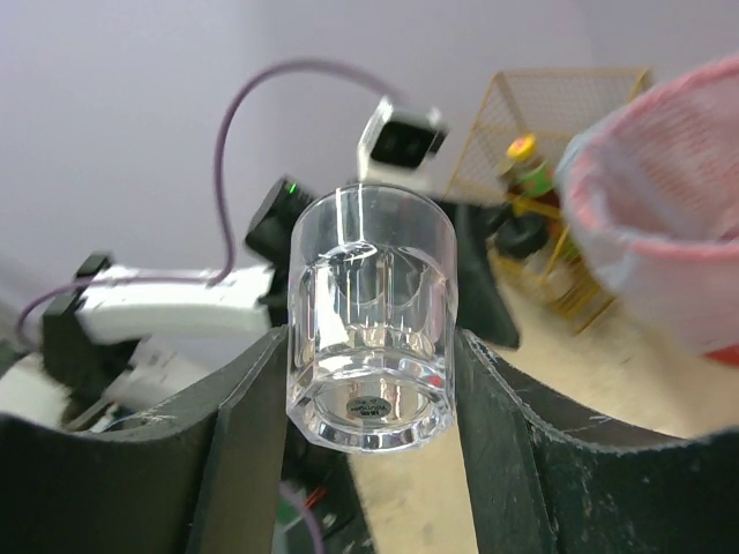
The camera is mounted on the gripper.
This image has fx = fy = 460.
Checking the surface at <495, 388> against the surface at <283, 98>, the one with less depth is the surface at <495, 388>.
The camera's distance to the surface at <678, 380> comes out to 48.5 cm.
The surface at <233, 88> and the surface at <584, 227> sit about 53.5 cm from each other.
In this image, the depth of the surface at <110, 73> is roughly 61.5 cm.
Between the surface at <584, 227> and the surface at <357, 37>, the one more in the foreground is the surface at <584, 227>.
